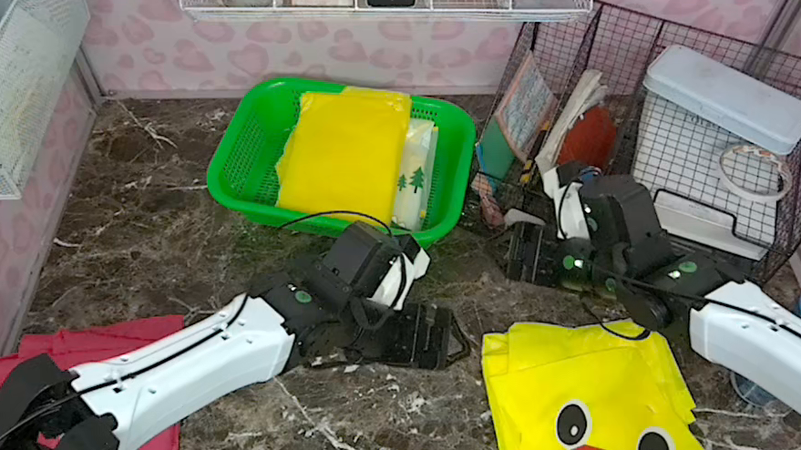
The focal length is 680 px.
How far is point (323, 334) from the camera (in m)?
0.614
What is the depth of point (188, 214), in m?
1.076
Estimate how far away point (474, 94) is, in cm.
123.9
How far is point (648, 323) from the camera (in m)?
0.614
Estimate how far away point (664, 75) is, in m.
0.931
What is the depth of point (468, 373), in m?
0.902
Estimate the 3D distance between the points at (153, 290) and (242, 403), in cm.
22.4
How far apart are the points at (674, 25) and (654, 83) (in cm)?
11.1
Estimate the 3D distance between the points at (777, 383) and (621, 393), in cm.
37.0
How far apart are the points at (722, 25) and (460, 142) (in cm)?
51.7
